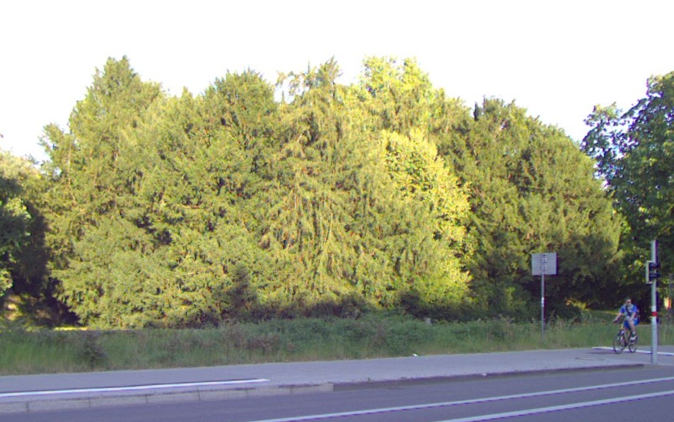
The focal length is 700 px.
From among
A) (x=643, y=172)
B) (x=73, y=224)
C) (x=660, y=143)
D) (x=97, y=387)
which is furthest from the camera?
(x=643, y=172)

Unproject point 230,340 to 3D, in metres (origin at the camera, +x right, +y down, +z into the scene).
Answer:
(-2.94, 3.41, 18.78)

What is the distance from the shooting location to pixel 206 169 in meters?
37.9

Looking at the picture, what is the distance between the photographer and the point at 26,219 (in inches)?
1854

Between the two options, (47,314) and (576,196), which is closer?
(576,196)

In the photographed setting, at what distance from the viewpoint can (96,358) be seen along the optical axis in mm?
15570

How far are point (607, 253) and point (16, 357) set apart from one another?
1652 inches

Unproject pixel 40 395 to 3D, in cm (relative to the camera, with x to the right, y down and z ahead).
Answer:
(-468, 277, 1030)

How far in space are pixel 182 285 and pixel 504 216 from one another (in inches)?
821

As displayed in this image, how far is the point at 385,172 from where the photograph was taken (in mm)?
43106

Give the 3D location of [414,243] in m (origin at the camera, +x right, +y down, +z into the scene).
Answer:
(4.36, 1.82, 41.06)

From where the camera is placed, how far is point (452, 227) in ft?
152

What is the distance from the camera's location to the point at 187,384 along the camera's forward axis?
471 inches

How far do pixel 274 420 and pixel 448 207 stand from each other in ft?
126

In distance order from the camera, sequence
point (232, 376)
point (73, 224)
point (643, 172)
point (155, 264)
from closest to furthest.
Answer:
1. point (232, 376)
2. point (155, 264)
3. point (73, 224)
4. point (643, 172)

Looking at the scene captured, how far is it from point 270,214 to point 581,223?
2043cm

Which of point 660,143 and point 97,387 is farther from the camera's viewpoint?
point 660,143

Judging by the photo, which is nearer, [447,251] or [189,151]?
[189,151]

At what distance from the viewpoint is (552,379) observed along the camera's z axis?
1515cm

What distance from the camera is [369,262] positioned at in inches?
1574

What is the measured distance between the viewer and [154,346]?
1707 cm

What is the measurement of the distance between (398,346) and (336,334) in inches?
84.1

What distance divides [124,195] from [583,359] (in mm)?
33469
